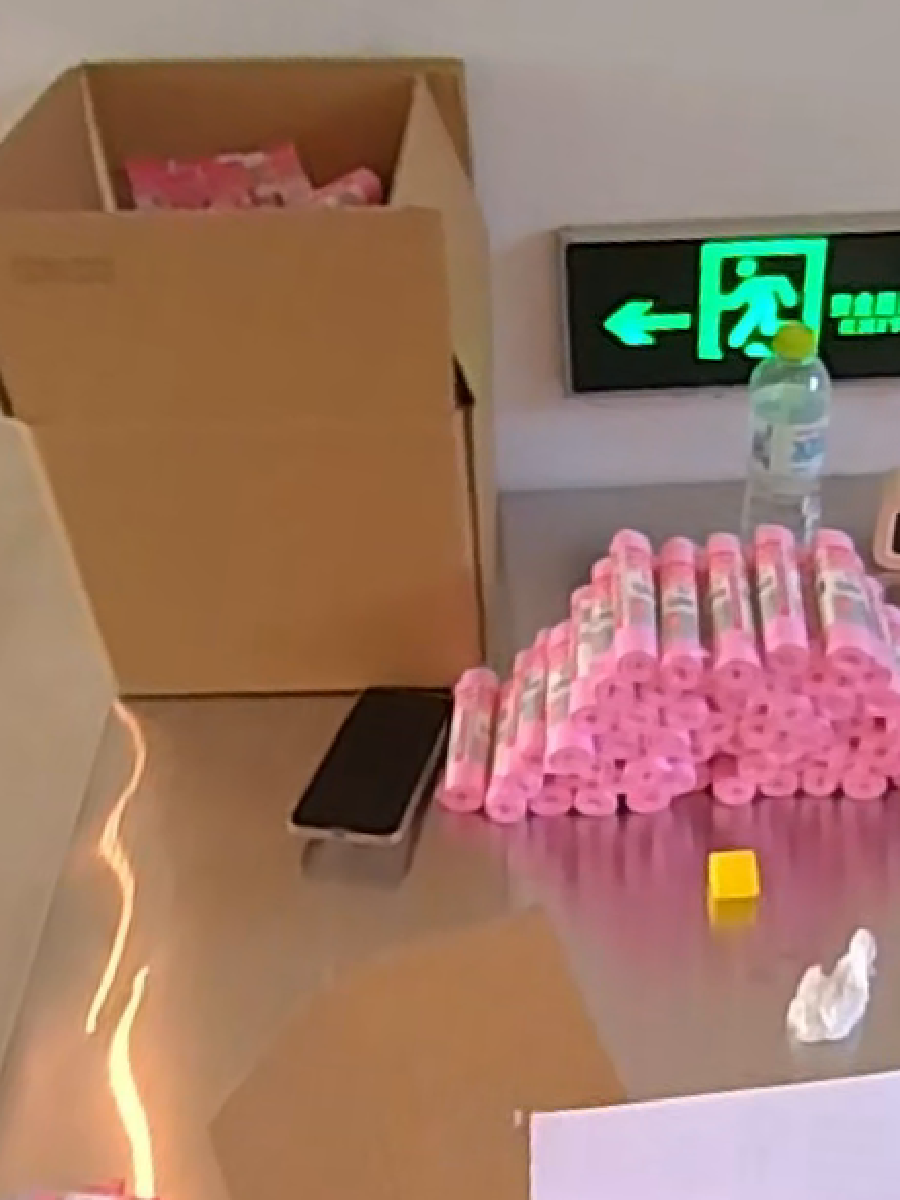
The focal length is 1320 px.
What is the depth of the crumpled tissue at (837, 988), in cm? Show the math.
Edges: (860, 928), (814, 1045)
Actual size ≈ 7.7 cm
Size in pixels = sqrt((860 - 814)^2 + (1045 - 928)^2) = 126 px
Depth = focal length * actual size / size in pixels = 1320 * 7.7 / 126 = 80.7 cm
